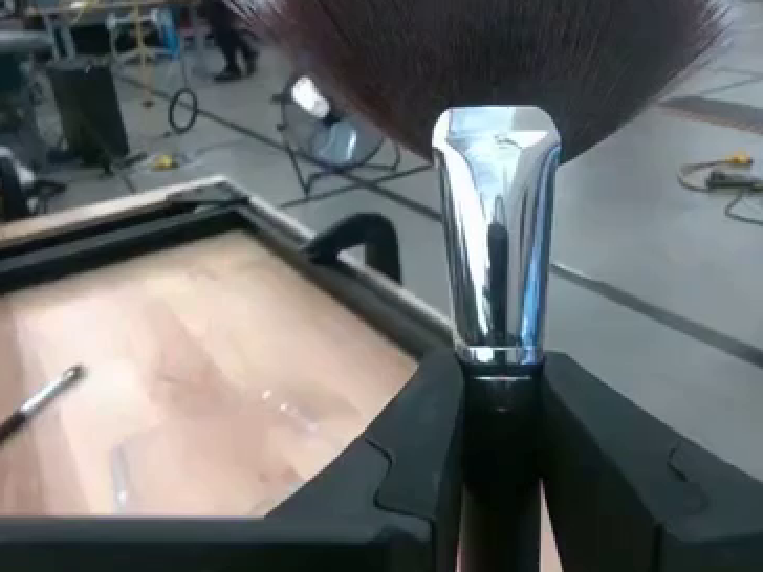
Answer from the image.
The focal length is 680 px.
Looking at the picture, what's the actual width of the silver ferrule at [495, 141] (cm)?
1.4 centimeters
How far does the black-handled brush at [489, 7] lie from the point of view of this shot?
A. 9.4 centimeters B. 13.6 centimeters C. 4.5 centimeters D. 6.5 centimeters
A.
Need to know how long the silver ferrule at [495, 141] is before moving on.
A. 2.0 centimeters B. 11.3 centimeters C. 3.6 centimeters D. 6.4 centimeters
C.
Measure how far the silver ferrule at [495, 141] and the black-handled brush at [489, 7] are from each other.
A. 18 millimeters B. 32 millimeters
A.
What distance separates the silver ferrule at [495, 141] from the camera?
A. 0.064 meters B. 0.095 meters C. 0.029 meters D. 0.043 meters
B.
